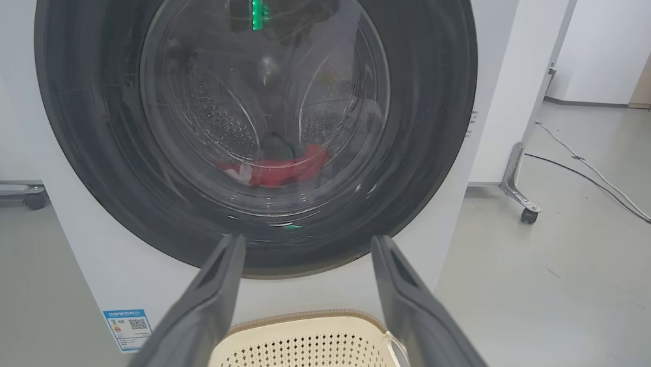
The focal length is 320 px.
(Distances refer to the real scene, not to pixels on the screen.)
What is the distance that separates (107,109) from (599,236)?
130.0 cm

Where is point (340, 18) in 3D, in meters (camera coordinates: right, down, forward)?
(0.016, -0.181, 0.356)

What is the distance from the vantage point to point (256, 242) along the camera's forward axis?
417 mm

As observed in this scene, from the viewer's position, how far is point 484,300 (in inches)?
28.83

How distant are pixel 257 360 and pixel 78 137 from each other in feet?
1.280

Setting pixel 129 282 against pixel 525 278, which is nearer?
pixel 129 282

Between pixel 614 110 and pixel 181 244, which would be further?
pixel 614 110

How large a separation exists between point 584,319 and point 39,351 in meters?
1.102

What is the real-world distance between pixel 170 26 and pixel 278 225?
0.267 meters

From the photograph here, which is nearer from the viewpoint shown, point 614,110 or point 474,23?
point 474,23

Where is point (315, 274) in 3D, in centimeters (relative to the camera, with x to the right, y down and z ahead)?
(-1.5, 13.4, 46.0)

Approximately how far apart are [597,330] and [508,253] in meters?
0.264

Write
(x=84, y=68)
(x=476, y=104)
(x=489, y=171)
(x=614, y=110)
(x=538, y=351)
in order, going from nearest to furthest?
(x=84, y=68) → (x=476, y=104) → (x=538, y=351) → (x=489, y=171) → (x=614, y=110)

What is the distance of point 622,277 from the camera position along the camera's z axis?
827 mm

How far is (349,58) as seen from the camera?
38.5 cm

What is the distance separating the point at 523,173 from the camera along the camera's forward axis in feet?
4.619

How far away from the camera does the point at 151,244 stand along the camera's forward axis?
1.304ft

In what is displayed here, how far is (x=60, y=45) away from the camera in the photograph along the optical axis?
0.279 metres

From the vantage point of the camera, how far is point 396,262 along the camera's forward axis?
87mm

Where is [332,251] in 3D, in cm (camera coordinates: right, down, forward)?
(1.0, 9.4, 43.2)

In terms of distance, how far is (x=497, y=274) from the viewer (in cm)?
81.6

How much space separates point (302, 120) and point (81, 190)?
29.7 cm

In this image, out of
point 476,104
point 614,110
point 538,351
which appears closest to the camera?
point 476,104
